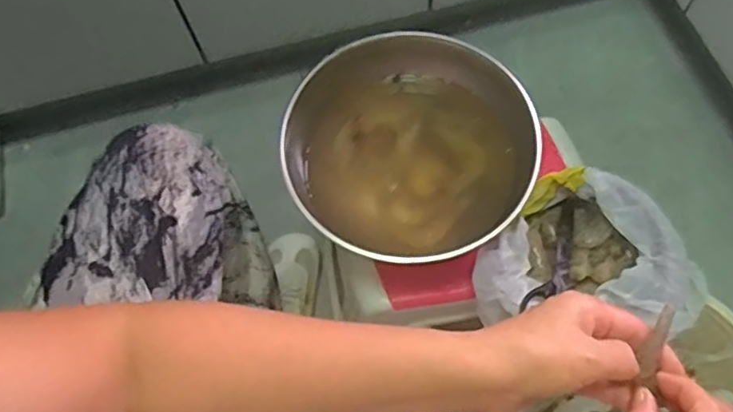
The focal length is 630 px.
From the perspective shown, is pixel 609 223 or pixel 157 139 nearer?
pixel 157 139

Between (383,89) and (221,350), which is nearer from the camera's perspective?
(221,350)

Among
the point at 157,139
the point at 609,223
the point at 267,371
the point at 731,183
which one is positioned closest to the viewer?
the point at 267,371

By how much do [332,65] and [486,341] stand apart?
39.7 centimetres

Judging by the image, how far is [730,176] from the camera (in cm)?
100.3

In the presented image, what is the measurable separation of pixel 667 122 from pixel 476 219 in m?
0.581

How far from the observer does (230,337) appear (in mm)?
357

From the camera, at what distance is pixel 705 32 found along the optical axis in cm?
97.3

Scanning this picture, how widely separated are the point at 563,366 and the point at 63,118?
3.246 feet

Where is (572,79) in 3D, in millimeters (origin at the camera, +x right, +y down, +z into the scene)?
(377, -232, 1100)

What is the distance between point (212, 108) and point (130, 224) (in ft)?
2.014

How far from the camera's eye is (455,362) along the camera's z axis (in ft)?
1.155

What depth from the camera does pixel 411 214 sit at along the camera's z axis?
67.1 centimetres

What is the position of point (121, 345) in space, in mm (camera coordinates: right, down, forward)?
(-126, 71, 345)

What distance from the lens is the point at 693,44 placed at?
104.7 cm

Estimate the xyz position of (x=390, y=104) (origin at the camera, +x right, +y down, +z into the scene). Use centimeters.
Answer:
(2.9, -11.6, 70.3)

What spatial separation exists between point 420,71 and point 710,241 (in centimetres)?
64.4

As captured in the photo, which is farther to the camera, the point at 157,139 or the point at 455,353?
the point at 157,139

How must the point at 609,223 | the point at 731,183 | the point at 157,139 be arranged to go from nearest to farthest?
the point at 157,139, the point at 609,223, the point at 731,183

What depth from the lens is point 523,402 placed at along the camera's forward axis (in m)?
0.369

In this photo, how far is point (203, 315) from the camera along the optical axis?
0.367 m

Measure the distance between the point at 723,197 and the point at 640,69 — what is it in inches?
10.11

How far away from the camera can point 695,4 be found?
97.1 cm
